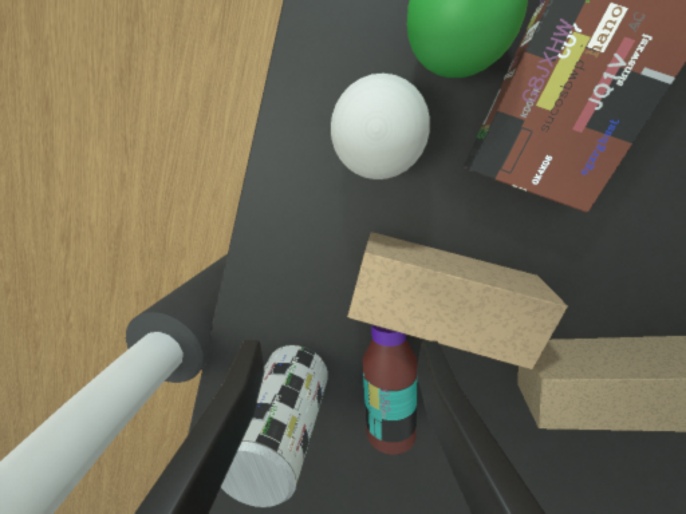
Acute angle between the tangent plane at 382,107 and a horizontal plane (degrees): 21 degrees
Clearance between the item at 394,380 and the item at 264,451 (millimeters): 41 millimetres
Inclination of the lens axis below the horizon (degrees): 67 degrees
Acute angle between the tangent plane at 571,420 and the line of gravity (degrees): 90 degrees
